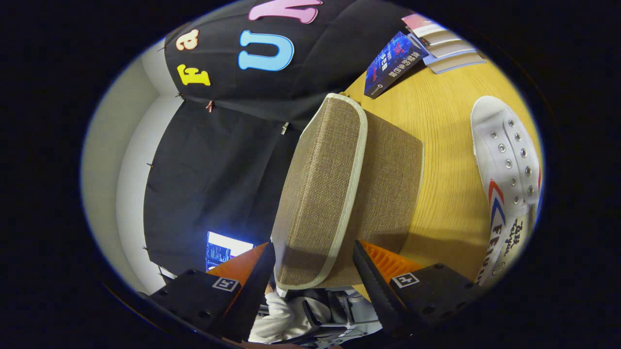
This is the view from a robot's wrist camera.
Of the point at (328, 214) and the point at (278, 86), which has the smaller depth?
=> The point at (328, 214) is nearer.
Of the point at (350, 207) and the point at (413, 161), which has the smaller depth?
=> The point at (350, 207) is nearer.
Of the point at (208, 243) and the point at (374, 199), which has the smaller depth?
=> The point at (374, 199) is nearer.
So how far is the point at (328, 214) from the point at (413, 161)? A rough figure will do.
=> ~154 mm
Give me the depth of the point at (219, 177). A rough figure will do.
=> Estimated at 969 mm.
